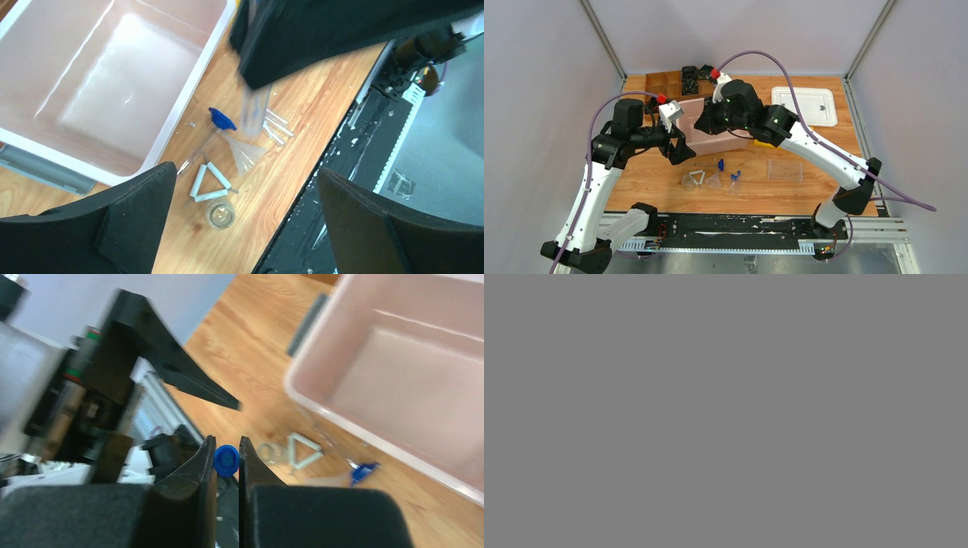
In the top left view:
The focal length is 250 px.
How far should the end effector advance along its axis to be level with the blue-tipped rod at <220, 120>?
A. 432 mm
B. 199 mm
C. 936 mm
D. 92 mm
B
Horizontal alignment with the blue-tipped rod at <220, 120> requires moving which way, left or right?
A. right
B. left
B
